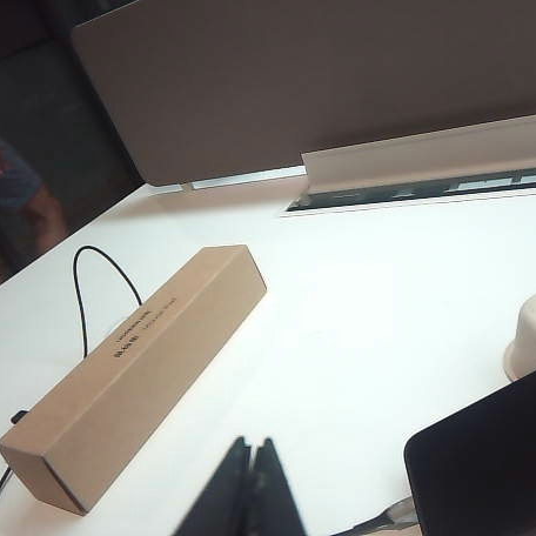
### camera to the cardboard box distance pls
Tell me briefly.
Depth: 40.5 centimetres.

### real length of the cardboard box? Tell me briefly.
29.5 centimetres end to end.

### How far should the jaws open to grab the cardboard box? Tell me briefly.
Around 8.9 centimetres across.

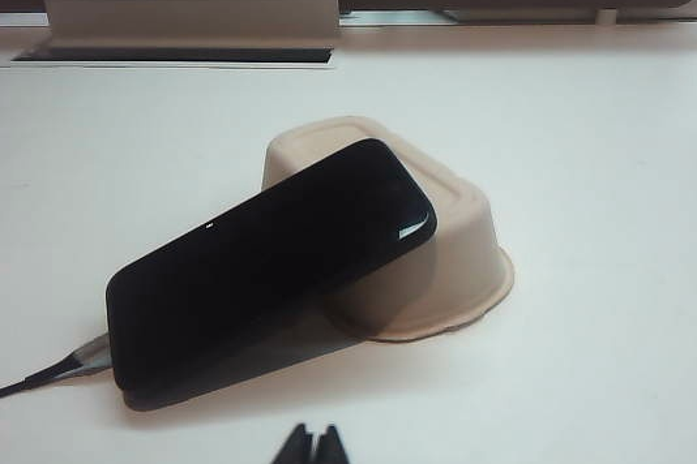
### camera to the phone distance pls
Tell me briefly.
Depth: 27.6 centimetres.

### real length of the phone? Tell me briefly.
16.2 centimetres end to end.

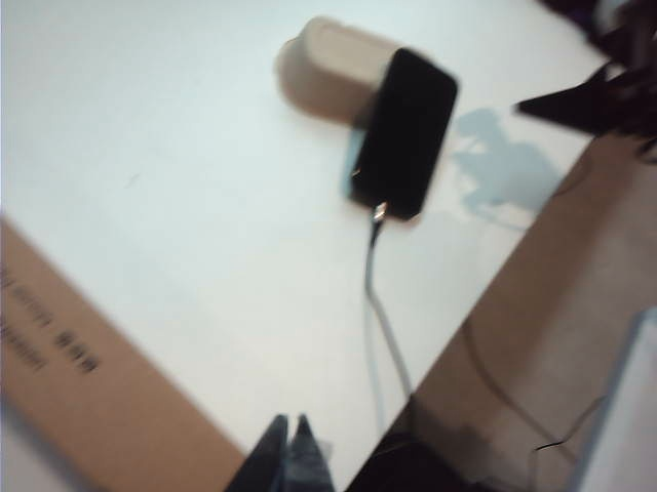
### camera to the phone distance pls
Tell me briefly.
Depth: 45.6 centimetres.

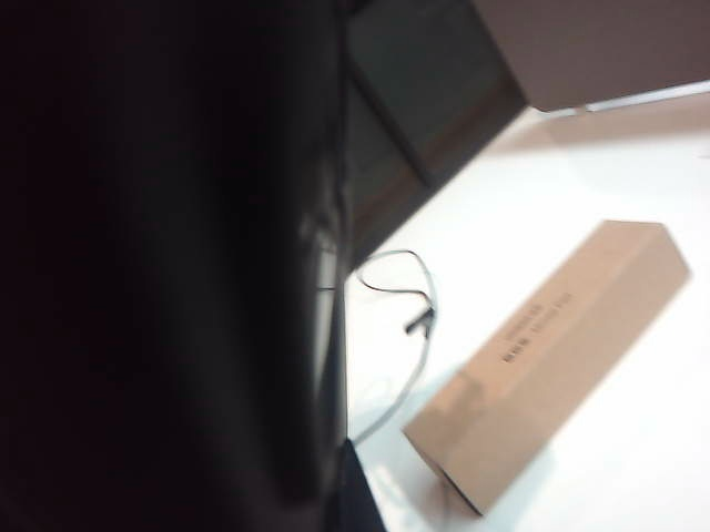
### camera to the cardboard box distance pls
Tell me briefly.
Depth: 39.8 centimetres.

